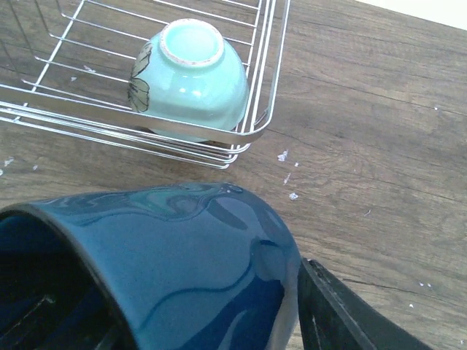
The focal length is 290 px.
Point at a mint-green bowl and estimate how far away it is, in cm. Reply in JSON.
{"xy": [190, 76], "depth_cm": 22.8}
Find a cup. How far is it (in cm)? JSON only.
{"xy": [182, 255], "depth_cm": 7.5}
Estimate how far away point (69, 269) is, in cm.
10.2
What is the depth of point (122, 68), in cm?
31.9
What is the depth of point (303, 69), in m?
0.358
